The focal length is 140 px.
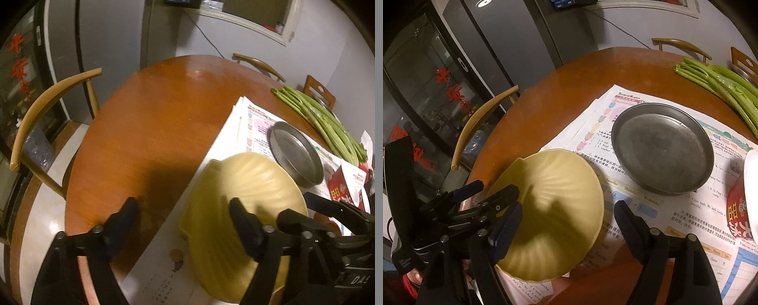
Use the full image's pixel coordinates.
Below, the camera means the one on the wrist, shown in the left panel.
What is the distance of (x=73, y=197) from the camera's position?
11.5 centimetres

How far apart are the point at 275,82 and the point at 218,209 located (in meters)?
0.657

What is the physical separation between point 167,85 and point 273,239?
29.5cm

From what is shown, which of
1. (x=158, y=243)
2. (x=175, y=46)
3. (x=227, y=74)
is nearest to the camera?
(x=158, y=243)

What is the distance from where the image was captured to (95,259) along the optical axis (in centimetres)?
4.7

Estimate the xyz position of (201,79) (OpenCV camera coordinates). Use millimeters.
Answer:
(40, -195, 309)

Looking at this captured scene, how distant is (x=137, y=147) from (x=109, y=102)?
0.119 metres

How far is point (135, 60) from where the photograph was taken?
590 millimetres

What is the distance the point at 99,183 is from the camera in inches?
5.15

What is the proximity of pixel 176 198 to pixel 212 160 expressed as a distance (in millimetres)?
50

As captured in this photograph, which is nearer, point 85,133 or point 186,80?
point 186,80

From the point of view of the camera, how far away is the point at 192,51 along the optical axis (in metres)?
1.022

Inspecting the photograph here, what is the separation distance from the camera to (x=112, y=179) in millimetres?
136

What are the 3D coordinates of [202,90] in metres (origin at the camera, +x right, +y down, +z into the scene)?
(0.035, -0.143, 0.271)

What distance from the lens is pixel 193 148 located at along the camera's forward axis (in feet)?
0.582

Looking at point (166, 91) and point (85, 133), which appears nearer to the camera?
point (166, 91)

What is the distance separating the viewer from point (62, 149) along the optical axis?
96.9 centimetres
